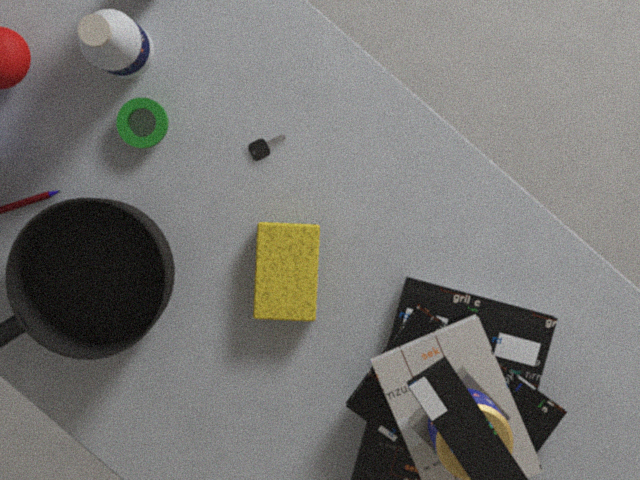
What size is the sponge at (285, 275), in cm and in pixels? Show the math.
Physical size: about 10.5 cm
Edges: (284, 319), (288, 223)
Size in pixels = sqrt((288 - 284)^2 + (319 - 223)^2) = 96 px
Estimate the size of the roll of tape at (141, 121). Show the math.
Physical size: about 5.5 cm
Edges: (124, 104), (160, 140)
Size in pixels = sqrt((160 - 124)^2 + (140 - 104)^2) = 51 px
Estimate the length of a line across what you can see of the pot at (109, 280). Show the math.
Physical size: about 17.5 cm
Edges: (6, 270), (172, 287)
Size in pixels = sqrt((172 - 6)^2 + (287 - 270)^2) = 167 px
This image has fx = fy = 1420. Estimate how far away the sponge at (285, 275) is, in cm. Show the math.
Depth = focal length * physical size / size in pixels = 1420 * 10.5 / 96 = 155.3 cm
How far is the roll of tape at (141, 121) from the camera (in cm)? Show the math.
Depth = focal length * physical size / size in pixels = 1420 * 5.5 / 51 = 153.1 cm
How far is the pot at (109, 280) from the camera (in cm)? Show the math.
Depth = focal length * physical size / size in pixels = 1420 * 17.5 / 167 = 148.8 cm
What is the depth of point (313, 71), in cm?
156.6
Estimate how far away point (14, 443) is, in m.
2.46
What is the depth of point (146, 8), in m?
1.56
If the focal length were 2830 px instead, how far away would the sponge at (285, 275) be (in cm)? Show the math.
Depth = focal length * physical size / size in pixels = 2830 * 10.5 / 96 = 309.5 cm
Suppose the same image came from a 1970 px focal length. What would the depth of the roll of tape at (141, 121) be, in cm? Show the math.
Depth = focal length * physical size / size in pixels = 1970 * 5.5 / 51 = 212.5 cm
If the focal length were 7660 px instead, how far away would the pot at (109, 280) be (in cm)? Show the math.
Depth = focal length * physical size / size in pixels = 7660 * 17.5 / 167 = 802.7 cm
